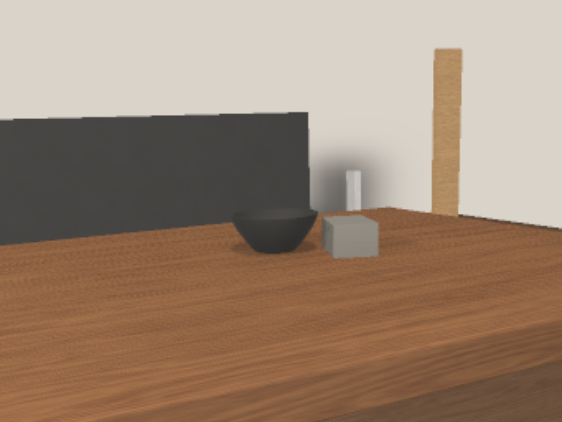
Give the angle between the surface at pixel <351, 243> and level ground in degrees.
90

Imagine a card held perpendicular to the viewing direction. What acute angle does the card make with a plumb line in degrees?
7

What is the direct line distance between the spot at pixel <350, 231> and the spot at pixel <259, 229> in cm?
9

